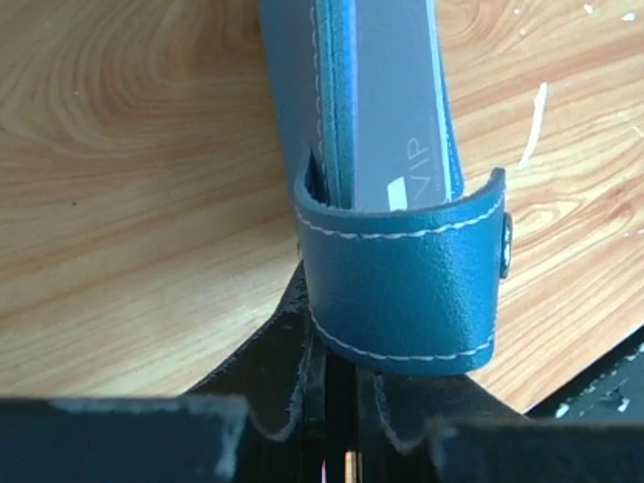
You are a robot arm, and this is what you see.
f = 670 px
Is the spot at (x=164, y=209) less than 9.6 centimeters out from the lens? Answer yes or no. No.
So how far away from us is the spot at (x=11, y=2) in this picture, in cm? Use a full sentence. The spot at (x=11, y=2) is at a depth of 15.7 centimeters.
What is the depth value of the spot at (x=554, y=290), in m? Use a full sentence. Along the camera's viewing axis, the spot at (x=554, y=290) is 0.270 meters out.
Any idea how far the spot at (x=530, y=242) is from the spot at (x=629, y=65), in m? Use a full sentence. The estimated distance from the spot at (x=629, y=65) to the spot at (x=530, y=242) is 0.091 meters.
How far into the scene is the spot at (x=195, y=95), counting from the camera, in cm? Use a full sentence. The range from the camera to the spot at (x=195, y=95) is 18.3 centimeters.
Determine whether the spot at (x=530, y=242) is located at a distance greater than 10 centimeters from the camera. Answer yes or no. Yes.
